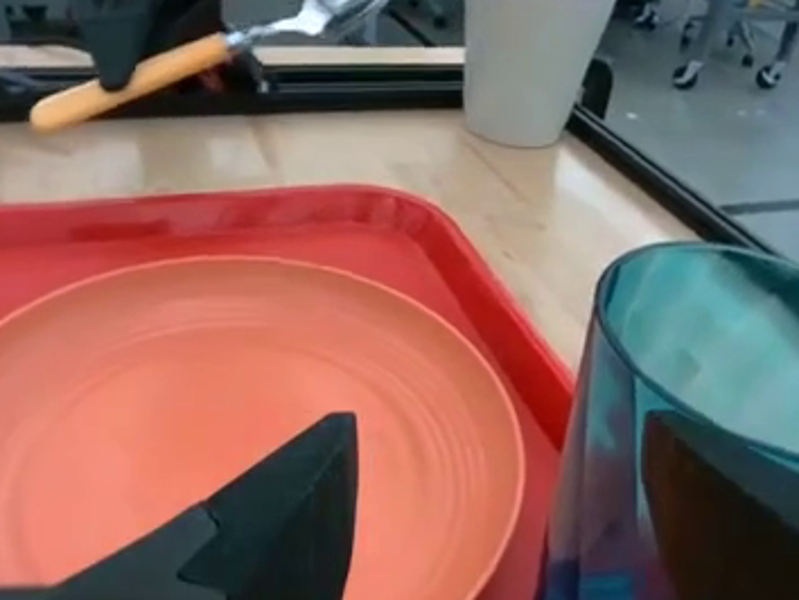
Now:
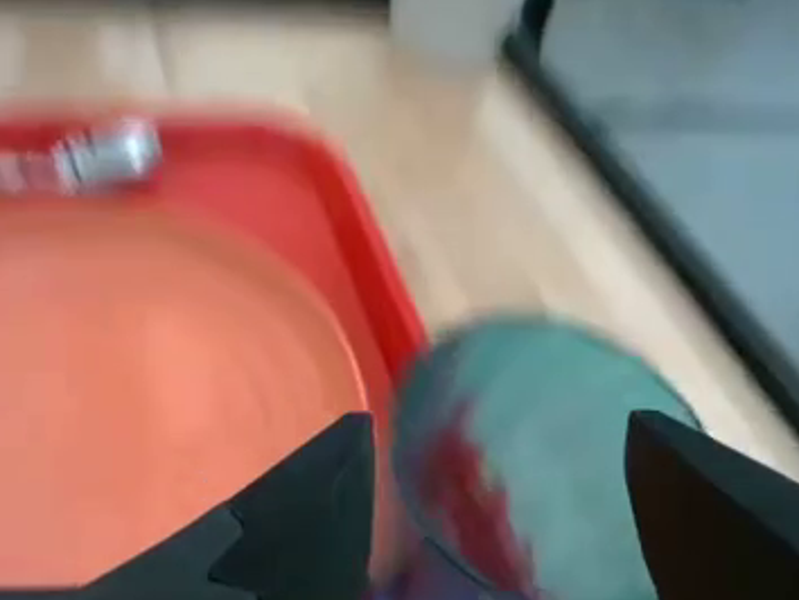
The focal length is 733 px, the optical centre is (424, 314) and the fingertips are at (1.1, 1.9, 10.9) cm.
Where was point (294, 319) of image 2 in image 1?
[422, 344]
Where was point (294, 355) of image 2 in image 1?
[432, 377]
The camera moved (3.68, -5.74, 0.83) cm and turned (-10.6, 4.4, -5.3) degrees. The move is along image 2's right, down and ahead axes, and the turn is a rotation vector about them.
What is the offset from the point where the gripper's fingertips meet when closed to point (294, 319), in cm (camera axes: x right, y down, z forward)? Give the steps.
Match in image 1: (422, 344)
Lens distortion: small
Corrected for the turn = (422, 344) rotated by (10.6, -4.4, 5.3) degrees = (369, 205)
Disparity in y = 205 - 319 = -114 px
Pixels from centre = 205 - 314 = -109 px
Depth = (focal length * move down - pixels from centre * move ahead) / disparity = (733 * (-5.74) - (-109) * 0.83) / (-114) = (-4207.42 - (-90.47)) / (-114) = -4116.95 / (-114) = 36.1 cm
Right of the camera = (x - centre x) * depth / focal length = (294 - 424) * 36.1 / 733 = -6.4 cm
Down from the camera = (y - centre y) * depth / focal length = (319 - 314) * 36.1 / 733 = 0.2 cm
Offset = (right, down, depth) - fingertips = (-6.4, 0.2, 36.1) - (1.1, 1.9, 10.9) = (-7.5, -1.7, 25.2) cm
Between the fingers? no
